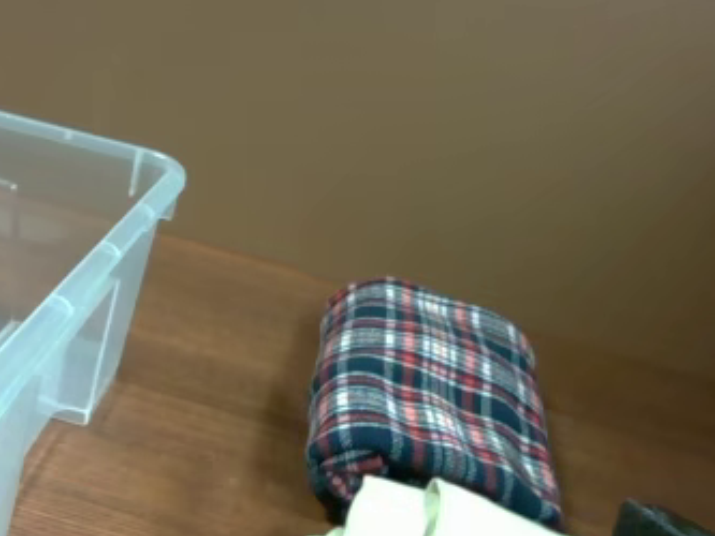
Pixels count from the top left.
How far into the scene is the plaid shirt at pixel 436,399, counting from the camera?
40.5cm

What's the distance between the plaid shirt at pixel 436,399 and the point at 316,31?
30.9cm

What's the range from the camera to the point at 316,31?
54.9cm

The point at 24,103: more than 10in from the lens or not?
Yes

